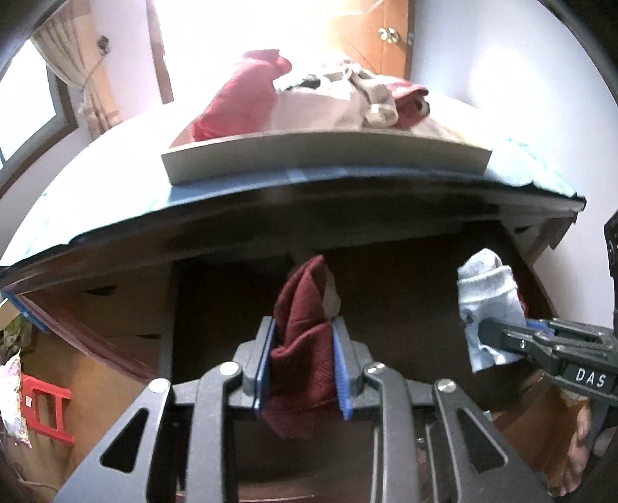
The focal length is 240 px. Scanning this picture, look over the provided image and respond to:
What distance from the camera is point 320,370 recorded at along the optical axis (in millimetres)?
98

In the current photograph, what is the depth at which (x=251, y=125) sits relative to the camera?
185mm

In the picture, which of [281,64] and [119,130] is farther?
[119,130]

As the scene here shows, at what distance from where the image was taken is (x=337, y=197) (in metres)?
0.176

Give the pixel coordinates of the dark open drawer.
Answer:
(406, 294)

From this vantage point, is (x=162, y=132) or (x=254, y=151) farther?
(x=162, y=132)

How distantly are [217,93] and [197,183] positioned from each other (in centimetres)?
9.8

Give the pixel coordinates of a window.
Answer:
[23, 105]

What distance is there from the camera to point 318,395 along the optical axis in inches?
3.71

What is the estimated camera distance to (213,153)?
17.2 cm

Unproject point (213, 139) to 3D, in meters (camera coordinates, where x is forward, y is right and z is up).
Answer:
(0.167, -0.074, 0.104)

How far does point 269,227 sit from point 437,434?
17.6 cm

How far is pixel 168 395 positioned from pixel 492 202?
1.050 ft

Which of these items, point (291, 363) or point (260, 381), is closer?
point (260, 381)

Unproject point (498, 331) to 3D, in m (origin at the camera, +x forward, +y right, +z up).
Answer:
(0.121, 0.141, -0.047)

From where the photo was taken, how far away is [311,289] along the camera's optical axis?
0.367 feet

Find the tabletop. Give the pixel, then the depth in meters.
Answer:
[116,182], 0.191 meters

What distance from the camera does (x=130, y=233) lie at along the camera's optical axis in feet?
0.525

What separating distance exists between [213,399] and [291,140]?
0.183 m

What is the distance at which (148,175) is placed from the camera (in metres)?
0.190
